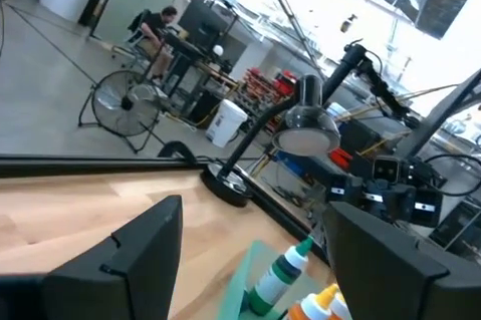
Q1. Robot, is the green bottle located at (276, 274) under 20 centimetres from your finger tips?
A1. no

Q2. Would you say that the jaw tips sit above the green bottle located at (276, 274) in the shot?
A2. yes

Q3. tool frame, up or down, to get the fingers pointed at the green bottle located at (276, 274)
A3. down

